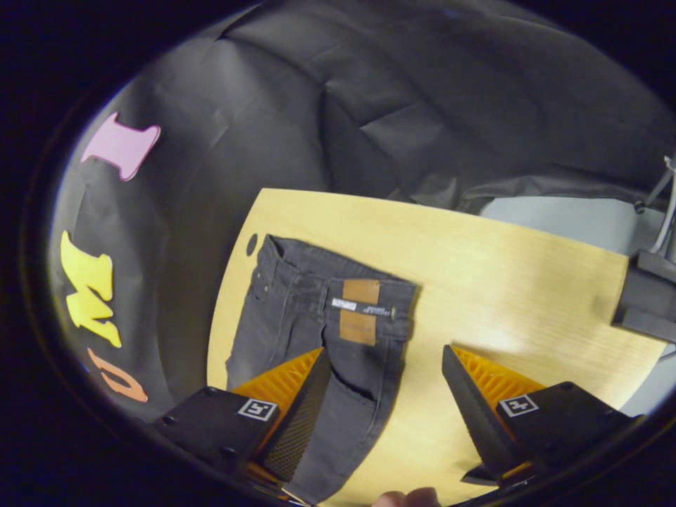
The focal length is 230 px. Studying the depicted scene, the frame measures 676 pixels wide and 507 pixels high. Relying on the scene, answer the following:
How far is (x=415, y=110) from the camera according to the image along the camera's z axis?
572mm

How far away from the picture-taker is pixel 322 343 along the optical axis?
0.236 m

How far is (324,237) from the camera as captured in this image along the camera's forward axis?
1.031ft

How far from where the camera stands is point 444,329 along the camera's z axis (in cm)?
16.1

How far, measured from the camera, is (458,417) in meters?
0.121

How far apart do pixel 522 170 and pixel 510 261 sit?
873mm

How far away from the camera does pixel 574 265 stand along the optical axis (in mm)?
98

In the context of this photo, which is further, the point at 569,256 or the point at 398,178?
the point at 398,178

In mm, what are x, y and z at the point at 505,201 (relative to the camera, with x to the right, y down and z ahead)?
(720, -276, 768)

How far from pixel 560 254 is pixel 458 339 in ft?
0.376

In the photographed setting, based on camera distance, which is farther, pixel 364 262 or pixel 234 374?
pixel 234 374

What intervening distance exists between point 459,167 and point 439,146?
152 mm

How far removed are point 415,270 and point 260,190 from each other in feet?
1.840

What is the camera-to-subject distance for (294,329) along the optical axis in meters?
0.284

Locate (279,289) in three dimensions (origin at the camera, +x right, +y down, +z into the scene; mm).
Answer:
(-89, 61, 331)

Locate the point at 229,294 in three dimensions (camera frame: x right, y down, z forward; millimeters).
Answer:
(-293, 118, 547)

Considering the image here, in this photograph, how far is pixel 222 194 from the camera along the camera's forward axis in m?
0.552

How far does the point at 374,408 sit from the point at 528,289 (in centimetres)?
18.4

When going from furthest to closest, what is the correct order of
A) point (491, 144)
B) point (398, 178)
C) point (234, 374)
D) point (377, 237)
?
point (398, 178) > point (491, 144) > point (234, 374) > point (377, 237)

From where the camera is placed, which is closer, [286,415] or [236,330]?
[286,415]

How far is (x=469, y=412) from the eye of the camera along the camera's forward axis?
66mm

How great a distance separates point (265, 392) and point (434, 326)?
14.5 cm

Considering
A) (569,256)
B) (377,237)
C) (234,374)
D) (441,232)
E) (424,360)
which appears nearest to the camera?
(569,256)
